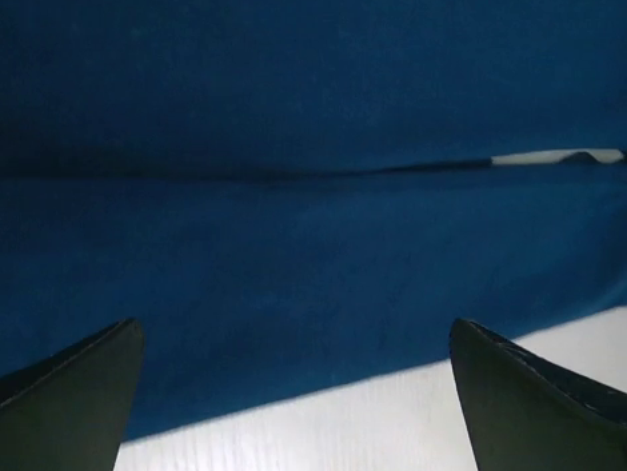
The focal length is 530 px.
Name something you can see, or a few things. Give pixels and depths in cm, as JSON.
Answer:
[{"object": "cloth", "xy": [270, 183], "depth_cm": 19.6}]

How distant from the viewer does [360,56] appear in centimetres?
19.8

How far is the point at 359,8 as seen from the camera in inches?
7.59

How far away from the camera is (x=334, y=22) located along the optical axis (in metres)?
0.190

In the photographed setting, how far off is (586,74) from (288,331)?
0.182m

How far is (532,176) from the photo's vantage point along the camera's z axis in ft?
0.823

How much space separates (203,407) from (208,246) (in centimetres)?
6.8

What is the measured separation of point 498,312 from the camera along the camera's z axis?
260 millimetres

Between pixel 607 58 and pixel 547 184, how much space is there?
0.065 metres

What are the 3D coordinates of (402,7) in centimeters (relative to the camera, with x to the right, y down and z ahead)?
(3.3, -8.4, 20.0)

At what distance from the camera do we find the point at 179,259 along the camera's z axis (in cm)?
19.0

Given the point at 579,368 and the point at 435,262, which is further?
the point at 579,368

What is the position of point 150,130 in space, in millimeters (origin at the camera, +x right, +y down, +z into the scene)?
(-54, -35, 174)

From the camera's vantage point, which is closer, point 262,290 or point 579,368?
point 262,290

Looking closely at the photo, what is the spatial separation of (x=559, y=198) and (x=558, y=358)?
0.099 metres

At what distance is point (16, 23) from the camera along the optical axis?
15.2 centimetres

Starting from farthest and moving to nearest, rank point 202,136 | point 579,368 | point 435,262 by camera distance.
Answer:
point 579,368 → point 435,262 → point 202,136

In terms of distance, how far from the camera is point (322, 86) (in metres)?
0.195
